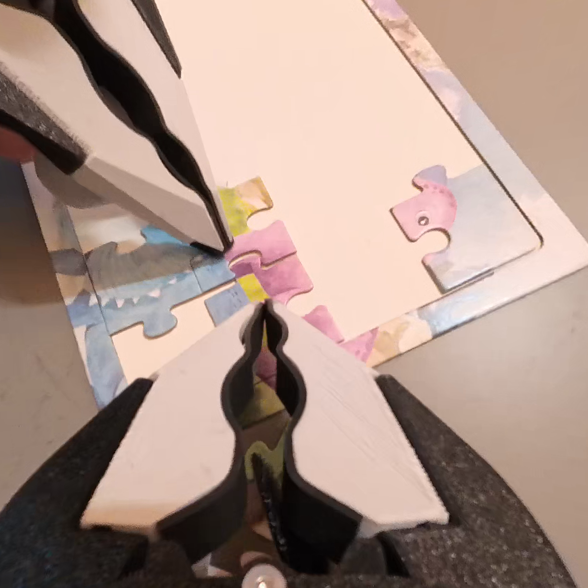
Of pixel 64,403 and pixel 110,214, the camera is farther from pixel 110,214.
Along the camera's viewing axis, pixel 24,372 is 7 inches out.
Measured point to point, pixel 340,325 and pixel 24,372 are 6 inches apart.
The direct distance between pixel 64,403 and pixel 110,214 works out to 4 inches.
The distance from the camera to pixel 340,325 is 7 inches.
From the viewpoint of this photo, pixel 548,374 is 6 inches away.
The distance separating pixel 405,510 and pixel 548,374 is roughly 5 inches.
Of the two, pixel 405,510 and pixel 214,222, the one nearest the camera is pixel 405,510.
